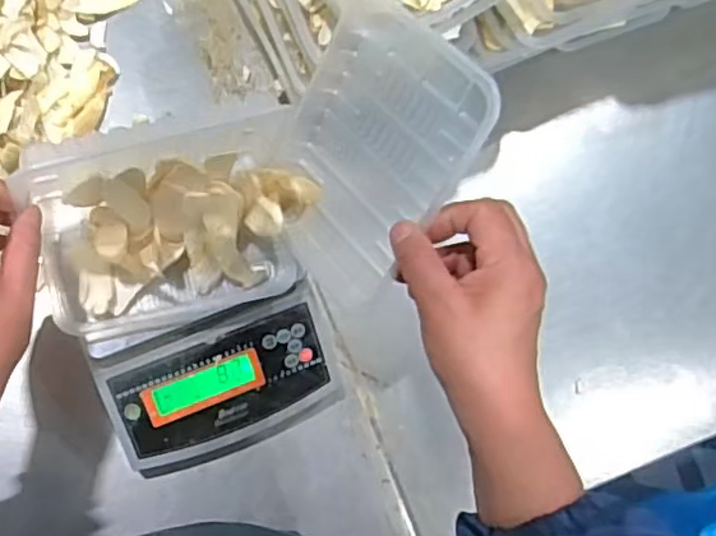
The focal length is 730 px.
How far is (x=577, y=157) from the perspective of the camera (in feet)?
2.46

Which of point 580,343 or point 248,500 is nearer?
point 248,500

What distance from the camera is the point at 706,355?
2.436 feet

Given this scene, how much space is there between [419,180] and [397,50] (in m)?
0.08

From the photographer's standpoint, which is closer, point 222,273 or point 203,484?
point 222,273

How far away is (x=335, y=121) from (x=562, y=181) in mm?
304

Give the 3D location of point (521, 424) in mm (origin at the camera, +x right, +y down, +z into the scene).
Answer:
(84, 84, 408)

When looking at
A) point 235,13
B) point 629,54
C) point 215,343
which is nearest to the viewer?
point 215,343

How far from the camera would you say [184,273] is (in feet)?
1.78

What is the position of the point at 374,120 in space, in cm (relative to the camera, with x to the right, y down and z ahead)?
(0.8, -9.7, 49.9)

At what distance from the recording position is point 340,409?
650 mm

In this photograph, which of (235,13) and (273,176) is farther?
(235,13)

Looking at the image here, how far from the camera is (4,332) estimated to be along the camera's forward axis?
1.338ft

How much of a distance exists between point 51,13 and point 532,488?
0.56 meters

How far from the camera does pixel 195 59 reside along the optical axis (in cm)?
68.3

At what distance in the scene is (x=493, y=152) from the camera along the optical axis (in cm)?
74.2

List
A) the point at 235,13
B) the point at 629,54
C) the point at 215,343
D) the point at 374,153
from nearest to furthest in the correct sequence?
the point at 374,153
the point at 215,343
the point at 235,13
the point at 629,54

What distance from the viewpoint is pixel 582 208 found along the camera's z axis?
29.24 inches

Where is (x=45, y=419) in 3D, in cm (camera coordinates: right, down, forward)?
(-26.6, 12.9, 58.4)

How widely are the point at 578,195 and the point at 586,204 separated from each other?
0.036 ft

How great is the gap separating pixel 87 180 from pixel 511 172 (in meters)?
0.42

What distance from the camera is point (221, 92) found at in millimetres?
677

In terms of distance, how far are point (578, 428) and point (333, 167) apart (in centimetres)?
35.6
